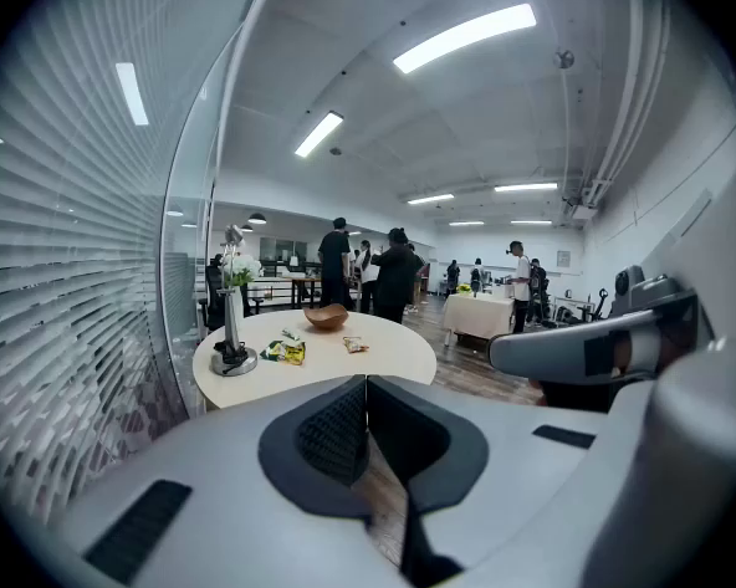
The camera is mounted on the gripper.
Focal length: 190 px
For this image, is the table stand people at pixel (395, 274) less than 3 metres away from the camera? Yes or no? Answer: Yes.
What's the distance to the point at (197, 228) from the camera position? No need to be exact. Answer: About 1.2 metres.
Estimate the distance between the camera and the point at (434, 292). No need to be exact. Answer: About 5.7 metres.
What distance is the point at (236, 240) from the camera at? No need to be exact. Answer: About 0.5 metres.
